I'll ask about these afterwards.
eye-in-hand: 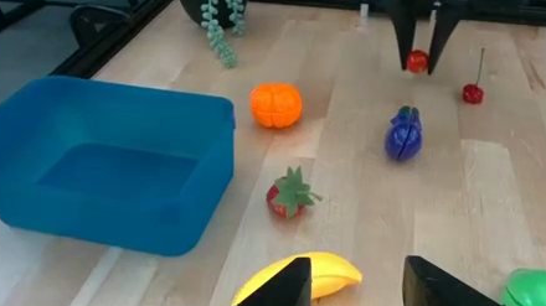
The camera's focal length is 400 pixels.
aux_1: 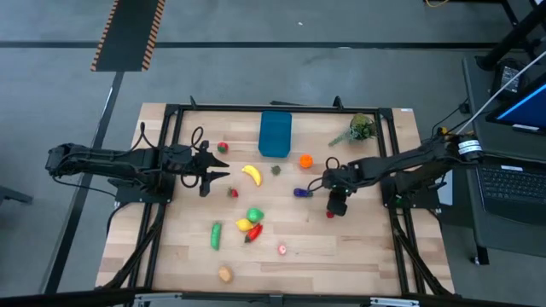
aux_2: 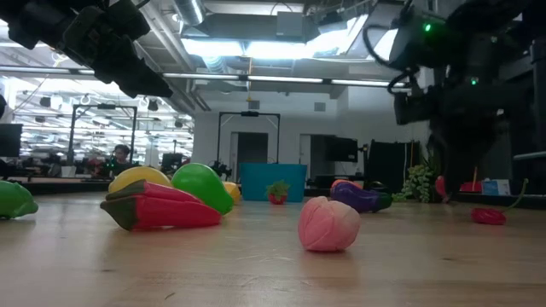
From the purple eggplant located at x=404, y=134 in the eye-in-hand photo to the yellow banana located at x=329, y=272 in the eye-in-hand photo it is 16 cm.
